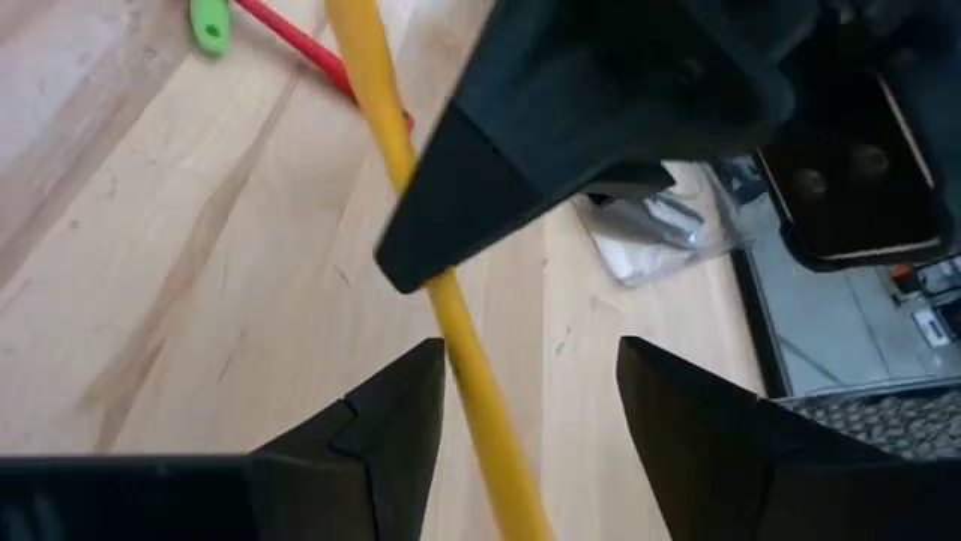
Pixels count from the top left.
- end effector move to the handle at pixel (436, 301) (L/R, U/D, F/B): Left: 2cm; up: 1cm; forward: 0cm.
